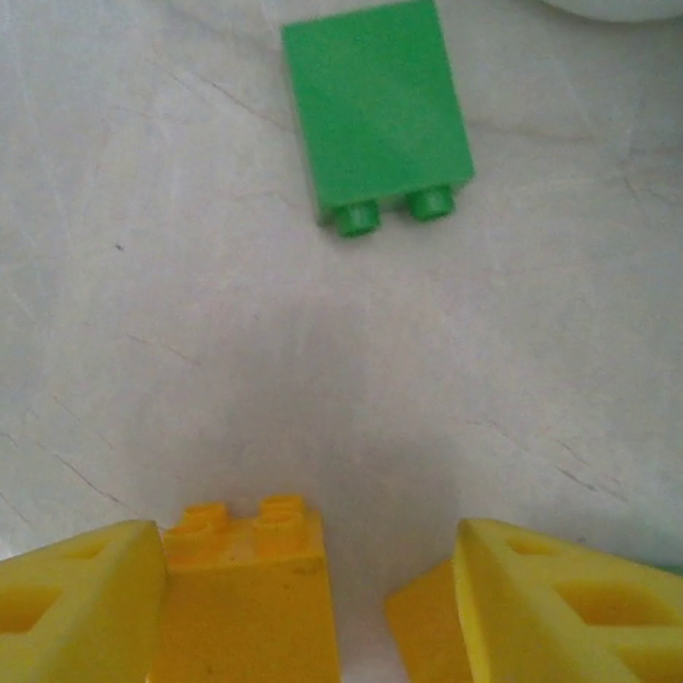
Prompt: In the camera's view, which way would the yellow lego at (247,616) need to slide to line up with the green lego at (380,114): left or right?
Response: right

Prompt: If a vertical crop line were drawn between the yellow lego at (247,616) and the green lego at (380,114), which side, right or left, should you keep to retain the yellow lego at (247,616)?
Response: left

